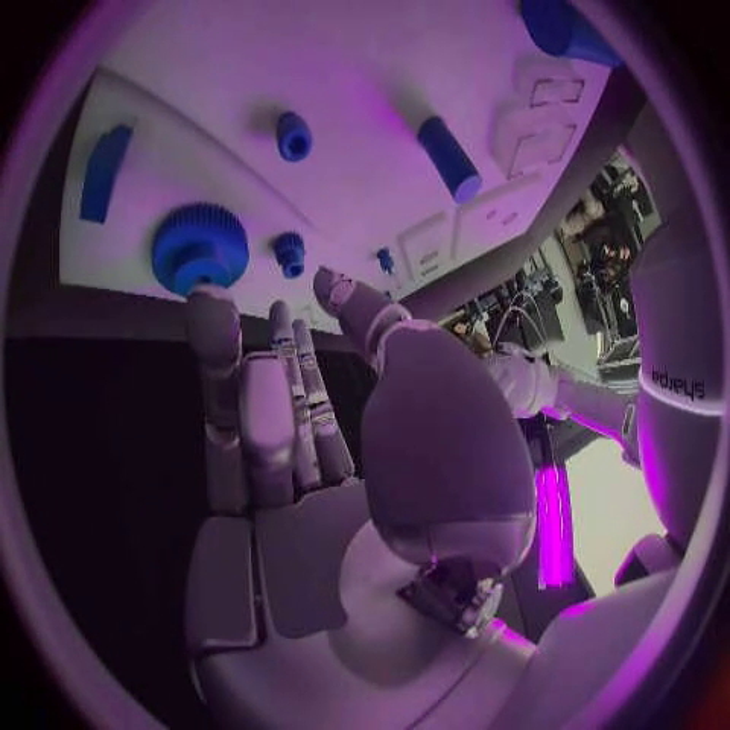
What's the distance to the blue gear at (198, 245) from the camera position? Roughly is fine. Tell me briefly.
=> About 9 cm from the camera.
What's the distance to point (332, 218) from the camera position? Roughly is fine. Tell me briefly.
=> About 13 cm from the camera.
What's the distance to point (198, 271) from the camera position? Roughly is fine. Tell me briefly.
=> About 10 cm from the camera.
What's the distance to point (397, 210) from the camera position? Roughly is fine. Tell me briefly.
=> About 15 cm from the camera.
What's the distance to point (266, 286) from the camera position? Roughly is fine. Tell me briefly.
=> About 17 cm from the camera.
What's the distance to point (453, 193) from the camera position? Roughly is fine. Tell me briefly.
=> About 8 cm from the camera.
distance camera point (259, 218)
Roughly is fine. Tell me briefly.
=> 10 cm.
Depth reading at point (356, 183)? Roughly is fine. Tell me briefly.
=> 11 cm or so.
